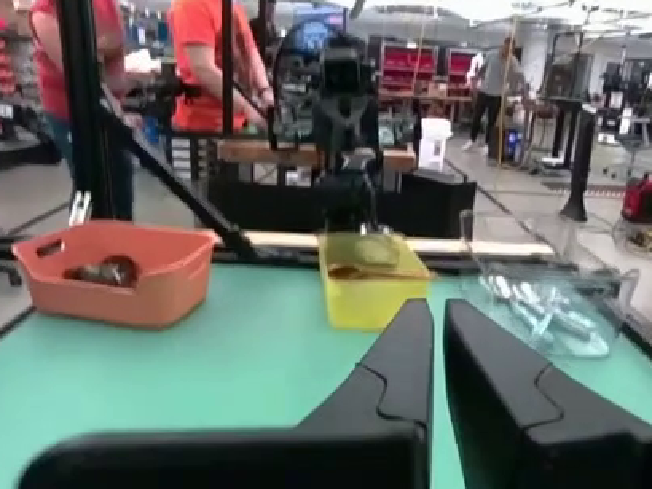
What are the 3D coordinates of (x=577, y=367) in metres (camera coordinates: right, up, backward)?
(0.279, -0.136, -0.546)

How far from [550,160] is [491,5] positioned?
5.383 feet

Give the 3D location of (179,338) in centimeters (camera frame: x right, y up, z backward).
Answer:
(-15.9, -10.4, -59.7)

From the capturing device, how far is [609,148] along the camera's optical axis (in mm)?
5120

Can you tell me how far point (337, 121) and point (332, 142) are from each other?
2.4cm

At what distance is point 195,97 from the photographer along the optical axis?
7.407 ft

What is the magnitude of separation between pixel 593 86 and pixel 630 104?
38.1 centimetres

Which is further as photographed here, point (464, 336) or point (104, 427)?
point (104, 427)

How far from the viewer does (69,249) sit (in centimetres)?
69.5

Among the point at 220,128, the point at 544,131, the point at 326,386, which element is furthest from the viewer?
the point at 544,131

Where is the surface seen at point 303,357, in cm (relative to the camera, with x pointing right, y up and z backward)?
(-2.2, -12.1, -56.2)

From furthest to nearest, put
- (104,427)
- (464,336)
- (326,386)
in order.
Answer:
(326,386)
(104,427)
(464,336)

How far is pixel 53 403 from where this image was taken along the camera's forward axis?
48.2 centimetres

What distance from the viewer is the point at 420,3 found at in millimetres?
4706

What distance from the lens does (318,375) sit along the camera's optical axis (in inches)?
20.92

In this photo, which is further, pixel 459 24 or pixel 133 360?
pixel 459 24

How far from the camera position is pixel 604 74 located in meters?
4.629

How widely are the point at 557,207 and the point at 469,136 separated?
1.219m

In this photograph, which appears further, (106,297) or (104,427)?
(106,297)

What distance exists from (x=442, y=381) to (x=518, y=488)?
0.474m

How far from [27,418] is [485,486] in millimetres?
487

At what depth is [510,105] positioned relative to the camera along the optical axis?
491.5 centimetres

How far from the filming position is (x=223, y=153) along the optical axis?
2025 millimetres
